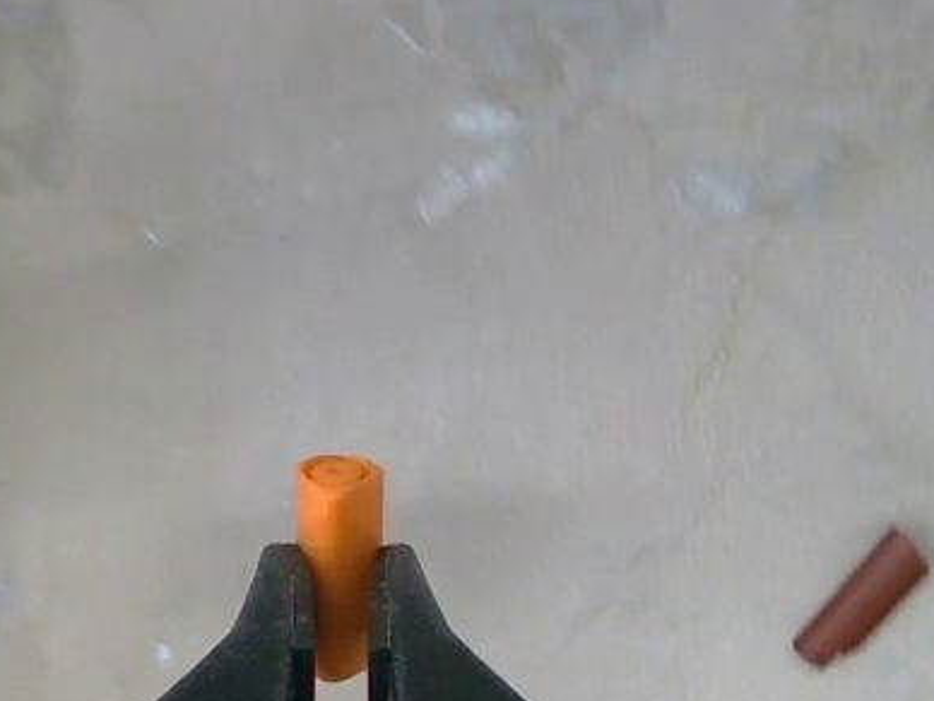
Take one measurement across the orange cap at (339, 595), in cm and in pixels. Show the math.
Real span: about 3.0 cm
Edges: (339, 456), (339, 680)
Span in pixels = 680 - 456 = 224 px
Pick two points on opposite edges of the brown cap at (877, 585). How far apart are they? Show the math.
Real span: about 4.2 cm
Edges: (810, 663), (917, 541)
Span in pixels = sqrt((917 - 810)^2 + (663 - 541)^2) = 162 px
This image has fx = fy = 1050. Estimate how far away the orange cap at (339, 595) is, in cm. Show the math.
Distance = focal length * real span / span in pixels = 1050 * 3.0 / 224 = 14.1 cm
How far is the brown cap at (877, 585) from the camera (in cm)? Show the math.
Distance = focal length * real span / span in pixels = 1050 * 4.2 / 162 = 27.2 cm
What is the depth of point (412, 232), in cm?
33.1
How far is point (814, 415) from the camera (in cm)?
28.1
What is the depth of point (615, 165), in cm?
30.2
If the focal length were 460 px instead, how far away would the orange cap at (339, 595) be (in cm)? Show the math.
Distance = focal length * real span / span in pixels = 460 * 3.0 / 224 = 6.2 cm
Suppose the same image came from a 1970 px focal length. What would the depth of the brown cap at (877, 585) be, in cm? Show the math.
Distance = focal length * real span / span in pixels = 1970 * 4.2 / 162 = 51.1 cm
